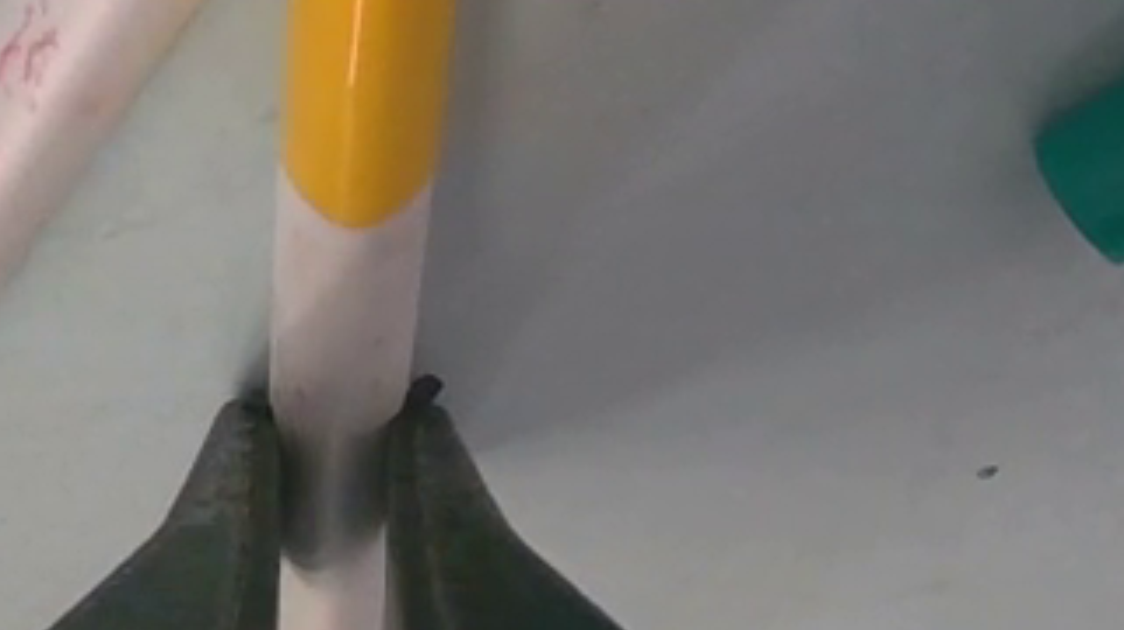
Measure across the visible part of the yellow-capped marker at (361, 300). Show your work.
Real size ≈ 1.2 cm
Edges: (275, 296), (415, 304)
Apparent size = √((415 - 275)² + (304 - 296)²) = 140 px
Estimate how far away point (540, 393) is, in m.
0.15
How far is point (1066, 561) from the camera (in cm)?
16.0
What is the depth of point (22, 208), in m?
0.12
